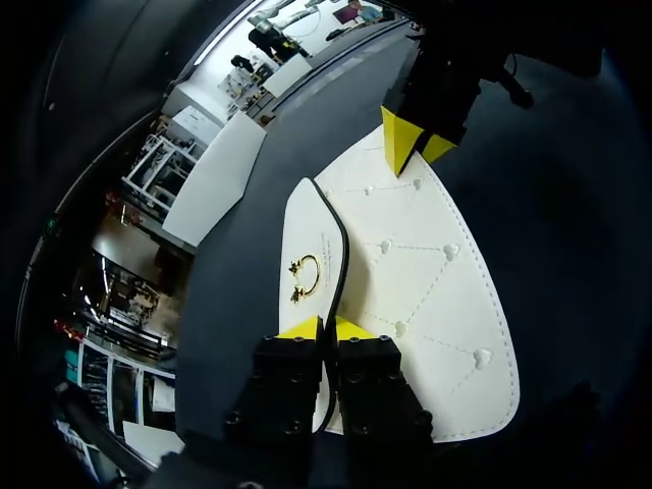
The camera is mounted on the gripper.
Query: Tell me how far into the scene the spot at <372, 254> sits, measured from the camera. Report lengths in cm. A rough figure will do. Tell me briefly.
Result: 12 cm from the camera.
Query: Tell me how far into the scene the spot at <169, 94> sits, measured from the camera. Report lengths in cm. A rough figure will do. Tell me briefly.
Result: 317 cm from the camera.
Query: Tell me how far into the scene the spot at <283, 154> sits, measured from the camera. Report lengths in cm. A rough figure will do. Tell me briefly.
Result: 45 cm from the camera.
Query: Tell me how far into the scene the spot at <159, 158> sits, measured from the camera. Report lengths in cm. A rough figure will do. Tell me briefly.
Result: 286 cm from the camera.
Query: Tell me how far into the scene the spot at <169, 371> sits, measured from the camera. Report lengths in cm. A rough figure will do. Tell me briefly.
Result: 144 cm from the camera.
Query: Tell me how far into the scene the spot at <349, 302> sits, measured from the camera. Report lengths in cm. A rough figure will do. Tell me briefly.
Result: 12 cm from the camera.
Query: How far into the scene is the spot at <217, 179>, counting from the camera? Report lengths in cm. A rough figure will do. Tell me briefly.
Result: It's 45 cm away.
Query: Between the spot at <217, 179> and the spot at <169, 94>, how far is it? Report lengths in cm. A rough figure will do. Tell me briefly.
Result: 556 cm
